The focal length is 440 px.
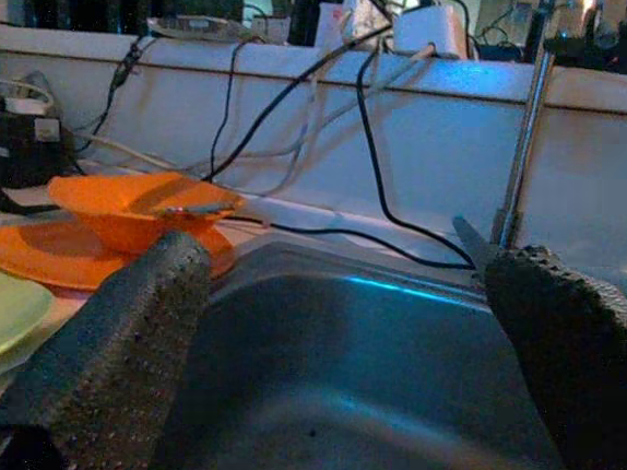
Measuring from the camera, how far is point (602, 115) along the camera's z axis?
420 millimetres

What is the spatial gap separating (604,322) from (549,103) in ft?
1.41

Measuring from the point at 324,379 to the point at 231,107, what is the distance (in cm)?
36.4

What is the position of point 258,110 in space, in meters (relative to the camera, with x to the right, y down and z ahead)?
(-0.072, -0.161, 0.564)

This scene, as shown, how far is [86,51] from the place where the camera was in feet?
2.16

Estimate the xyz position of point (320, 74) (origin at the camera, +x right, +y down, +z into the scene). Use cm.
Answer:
(0.8, -18.9, 51.1)

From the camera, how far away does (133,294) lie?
0.07m

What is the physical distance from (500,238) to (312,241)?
22.4 cm

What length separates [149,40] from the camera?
0.60m

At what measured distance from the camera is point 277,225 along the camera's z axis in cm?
59.0

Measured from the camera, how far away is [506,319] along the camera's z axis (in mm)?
93

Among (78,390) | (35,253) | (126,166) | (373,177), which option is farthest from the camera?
(126,166)

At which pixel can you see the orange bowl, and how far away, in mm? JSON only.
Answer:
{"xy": [138, 203], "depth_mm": 524}

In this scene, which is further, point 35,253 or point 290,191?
point 290,191

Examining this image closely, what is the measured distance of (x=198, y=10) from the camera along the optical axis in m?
0.66

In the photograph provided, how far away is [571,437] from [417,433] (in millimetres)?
429

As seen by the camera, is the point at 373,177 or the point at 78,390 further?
the point at 373,177

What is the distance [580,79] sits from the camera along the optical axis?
0.41m
